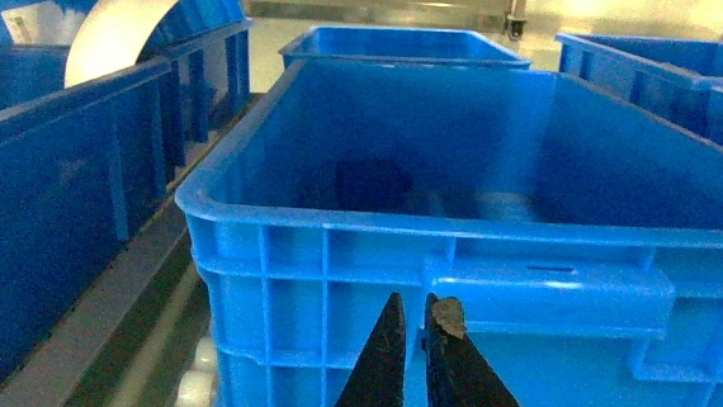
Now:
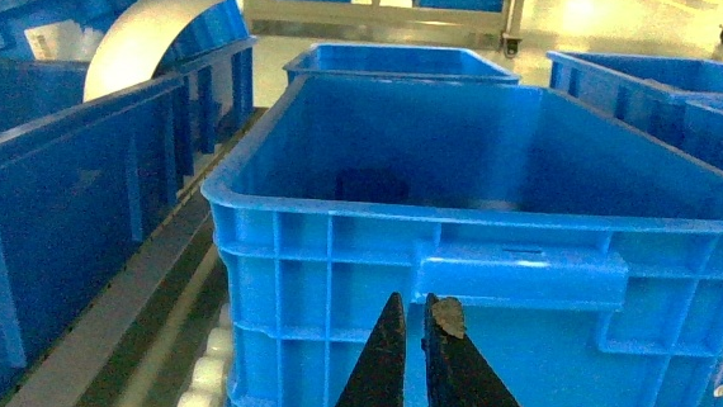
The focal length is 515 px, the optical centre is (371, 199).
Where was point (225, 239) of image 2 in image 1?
[203, 254]
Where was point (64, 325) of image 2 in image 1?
[38, 335]
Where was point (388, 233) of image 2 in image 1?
[394, 248]
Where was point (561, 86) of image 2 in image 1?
[571, 70]
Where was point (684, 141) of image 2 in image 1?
[707, 130]
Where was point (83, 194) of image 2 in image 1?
[57, 193]
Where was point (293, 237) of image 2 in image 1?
[283, 253]
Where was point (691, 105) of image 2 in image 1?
[717, 91]
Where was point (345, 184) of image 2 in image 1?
[345, 176]
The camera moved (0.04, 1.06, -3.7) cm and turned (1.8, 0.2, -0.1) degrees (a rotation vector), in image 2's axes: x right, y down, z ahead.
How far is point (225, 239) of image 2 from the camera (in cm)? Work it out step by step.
Match in image 1: (203, 254)
Lens distortion: small
With the camera's turn undone = (203, 254) rotated by (-1.8, -0.2, 0.1) degrees = (200, 270)
Parallax in y = 270 − 239 = 31 px
Pixels from centre = 270 − 199 = 71 px
Depth = (focal length × move down − pixels from centre × move ahead) / parallax = (515 × 1.06 − 71 × (-3.7)) / 31 = (545.9 − (-262.7)) / 31 = 808.6 / 31 = 26.1 cm
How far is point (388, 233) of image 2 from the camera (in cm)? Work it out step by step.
Match in image 1: (394, 248)
Lens distortion: small
With the camera's turn undone = (394, 248) rotated by (-1.8, -0.2, 0.1) degrees = (392, 264)
Parallax in y = 264 − 233 = 31 px
Pixels from centre = 264 − 199 = 65 px
Depth = (focal length × move down − pixels from centre × move ahead) / parallax = (515 × 1.06 − 65 × (-3.7)) / 31 = (545.9 − (-240.5)) / 31 = 786.4 / 31 = 25.4 cm
